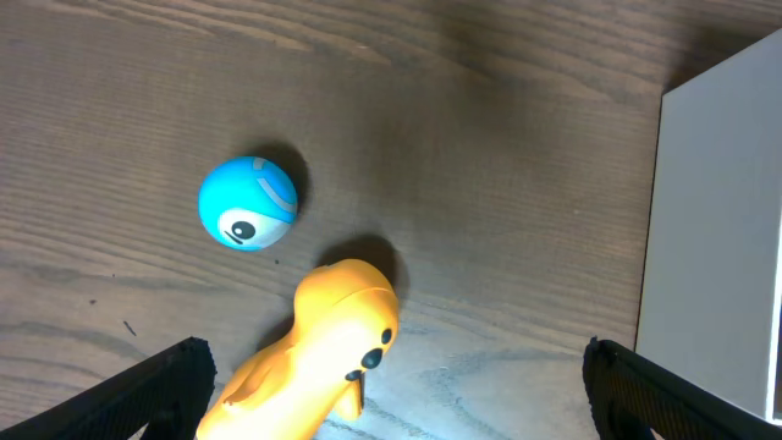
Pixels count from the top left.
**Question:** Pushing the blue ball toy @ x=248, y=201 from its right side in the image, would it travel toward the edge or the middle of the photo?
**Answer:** The edge

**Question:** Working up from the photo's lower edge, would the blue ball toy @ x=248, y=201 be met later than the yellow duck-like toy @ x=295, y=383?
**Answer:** Yes

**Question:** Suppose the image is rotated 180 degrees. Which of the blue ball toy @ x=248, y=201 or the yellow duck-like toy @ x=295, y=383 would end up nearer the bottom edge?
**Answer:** The blue ball toy

